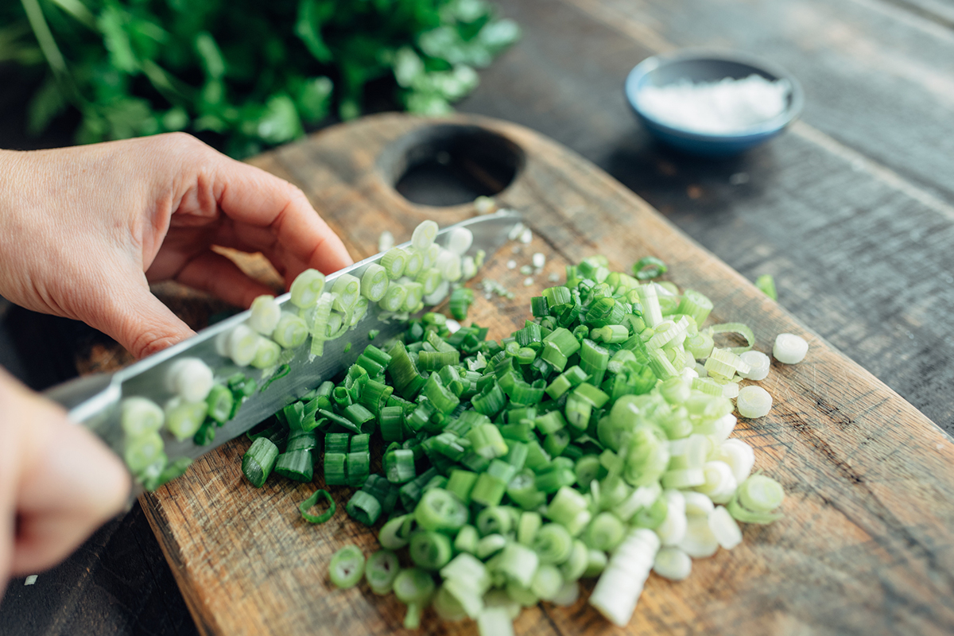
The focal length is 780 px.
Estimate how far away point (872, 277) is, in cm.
35.4
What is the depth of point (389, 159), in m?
0.400
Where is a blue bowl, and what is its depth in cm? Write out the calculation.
Position in the image: (710, 73)
Endpoints: (624, 85), (800, 111)
Span in the image = √((800 − 624)² + (111 − 85)²) = 178 px
True span ≈ 9.7 cm
Depth = focal length × true span ÷ span in the image = 780 × 9.7 ÷ 178 = 42.5 cm
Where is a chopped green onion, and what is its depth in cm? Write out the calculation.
Position in the image: (625, 576)
Endpoints: (606, 617), (648, 530)
Span in the image = √((648 − 606)² + (617 − 530)²) = 97 px
True span ≈ 3.1 cm
Depth = focal length × true span ÷ span in the image = 780 × 3.1 ÷ 97 = 24.9 cm
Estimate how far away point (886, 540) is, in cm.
25.9
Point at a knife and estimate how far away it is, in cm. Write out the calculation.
Position in the image: (262, 405)
Endpoints: (83, 424), (518, 221)
Span in the image = √((518 − 83)² + (424 − 221)²) = 480 px
True span ≈ 16.5 cm
Depth = focal length × true span ÷ span in the image = 780 × 16.5 ÷ 480 = 26.8 cm
